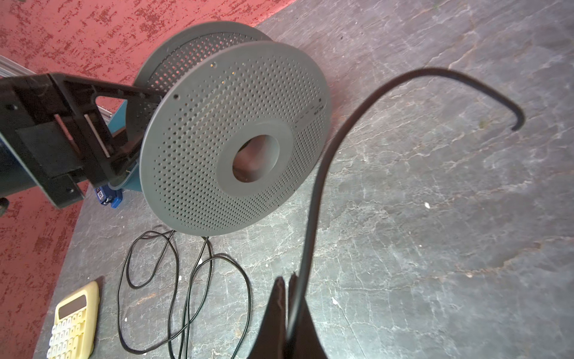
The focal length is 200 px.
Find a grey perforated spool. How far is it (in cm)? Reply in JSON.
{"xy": [258, 90], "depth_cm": 17.3}
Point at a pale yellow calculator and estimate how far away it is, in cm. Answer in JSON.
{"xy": [76, 309], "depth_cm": 40.9}
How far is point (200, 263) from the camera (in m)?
0.33
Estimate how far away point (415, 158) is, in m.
0.23
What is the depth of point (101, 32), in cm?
49.4
